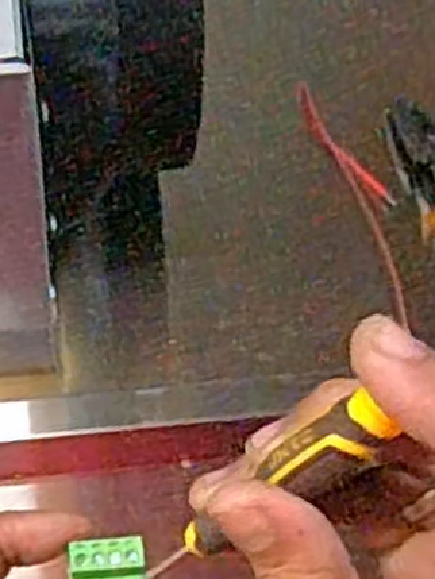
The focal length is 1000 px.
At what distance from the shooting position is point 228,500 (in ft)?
0.740

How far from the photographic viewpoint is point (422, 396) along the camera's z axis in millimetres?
196

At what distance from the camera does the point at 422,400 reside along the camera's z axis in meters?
0.196

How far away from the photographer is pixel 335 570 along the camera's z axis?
22.8 cm

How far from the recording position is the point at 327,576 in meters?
0.227

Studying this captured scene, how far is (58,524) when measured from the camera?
29.9 cm

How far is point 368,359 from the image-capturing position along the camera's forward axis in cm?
20.1
